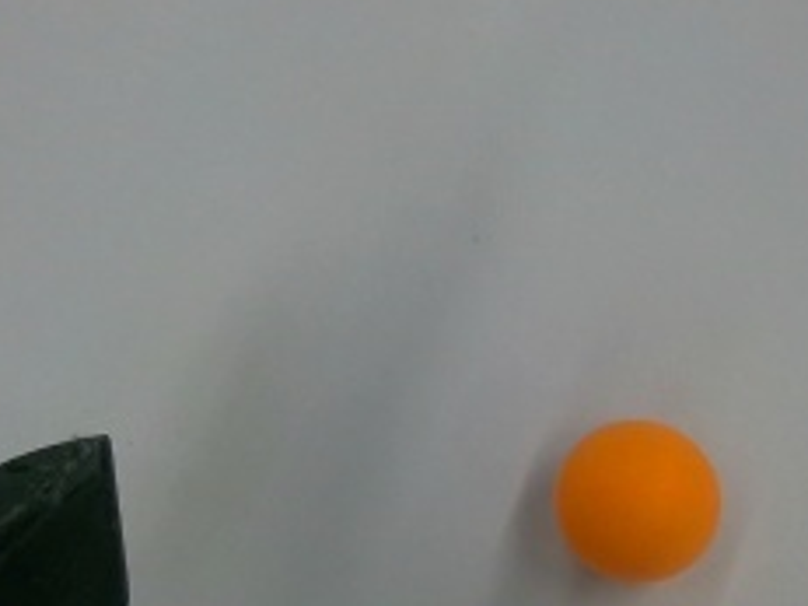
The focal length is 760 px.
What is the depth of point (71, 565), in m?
0.077
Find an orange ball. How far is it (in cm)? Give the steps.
Position in the image: (641, 485)
Opposite edges: (557, 500), (718, 500)
Size in pixels = 718 - 557 = 161 px
Physical size ≈ 3.8 cm
Depth = focal length × physical size / size in pixels = 760 × 3.8 / 161 = 17.9 cm
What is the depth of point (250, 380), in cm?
24.3
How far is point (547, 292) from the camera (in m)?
0.234
